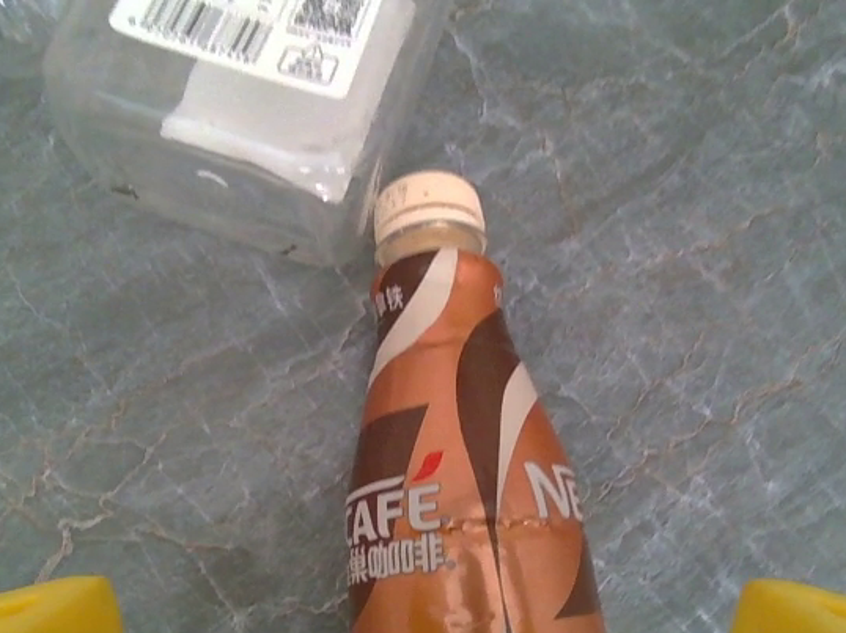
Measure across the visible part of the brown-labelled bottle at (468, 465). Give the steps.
Physical size ~ 5.0 cm
Opposite edges: (352, 473), (567, 460)
Size in the image = sqrt((567 - 352)**2 + (473 - 460)**2) = 215 px
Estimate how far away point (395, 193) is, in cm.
17.5
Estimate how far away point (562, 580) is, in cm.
12.9
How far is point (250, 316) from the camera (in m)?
0.189
